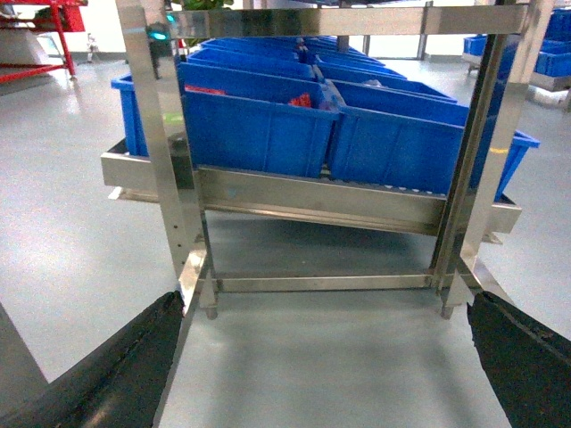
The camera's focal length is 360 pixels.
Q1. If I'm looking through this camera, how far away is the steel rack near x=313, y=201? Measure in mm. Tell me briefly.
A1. It's roughly 835 mm from the lens.

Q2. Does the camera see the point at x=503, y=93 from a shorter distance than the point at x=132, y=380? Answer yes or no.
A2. No

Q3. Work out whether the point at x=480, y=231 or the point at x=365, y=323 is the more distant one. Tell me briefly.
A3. The point at x=365, y=323 is the farther one.

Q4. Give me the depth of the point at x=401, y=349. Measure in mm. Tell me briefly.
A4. I'd estimate 794 mm.

